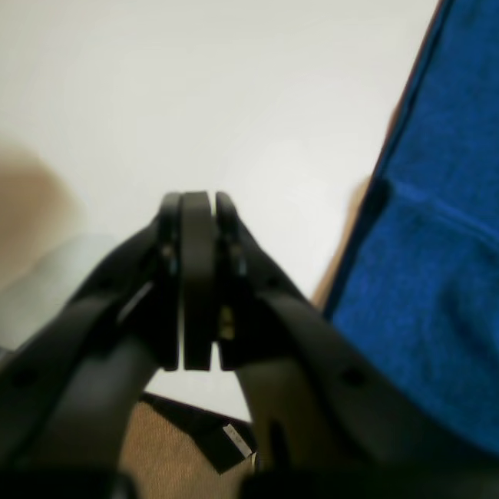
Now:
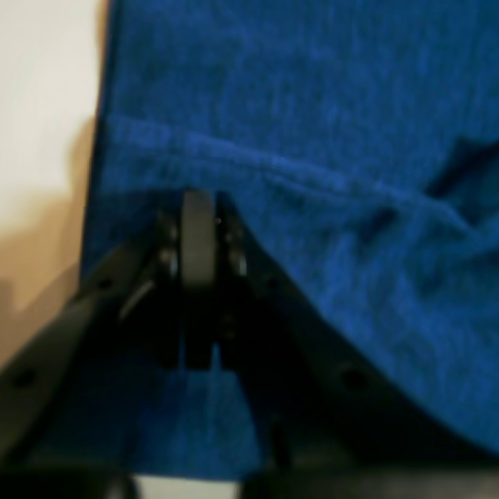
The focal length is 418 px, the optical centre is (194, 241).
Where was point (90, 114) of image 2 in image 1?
[368, 175]
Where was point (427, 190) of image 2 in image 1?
out of view
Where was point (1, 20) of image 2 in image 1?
[335, 107]
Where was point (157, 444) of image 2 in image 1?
hidden
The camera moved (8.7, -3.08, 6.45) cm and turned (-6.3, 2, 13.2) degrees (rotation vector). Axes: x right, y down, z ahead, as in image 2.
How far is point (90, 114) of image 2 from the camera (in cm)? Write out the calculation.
Match in image 1: (368, 175)
Lens distortion: small
Corrected for the turn = (368, 175) rotated by (6.3, -2, -13.2) degrees = (331, 91)
Parallax in x = 331 − 90 = 241 px
Pixels from centre = 331 − 194 = 137 px
Depth = (focal length × move right − pixels from centre × move ahead) ÷ parallax = (418 × 8.7 − 137 × 6.45) ÷ 241 = (3636.6 − 883.65) ÷ 241 = 2752.95 ÷ 241 = 11.4 cm
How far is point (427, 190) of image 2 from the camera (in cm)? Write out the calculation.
Match in image 1: out of view, so can't triangulate
Depth by eye ≈ 12.3 cm
